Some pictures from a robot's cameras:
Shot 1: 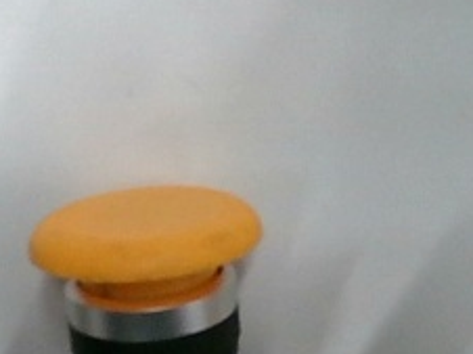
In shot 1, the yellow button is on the left.
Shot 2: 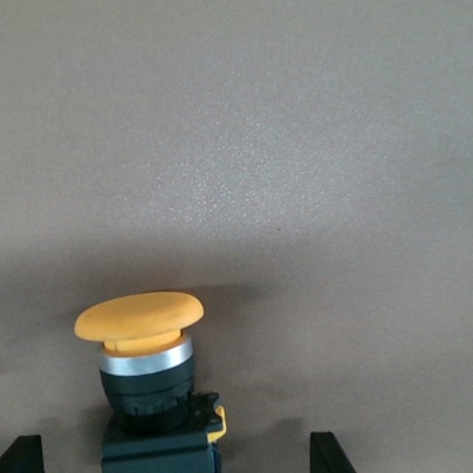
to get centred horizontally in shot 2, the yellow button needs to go right.
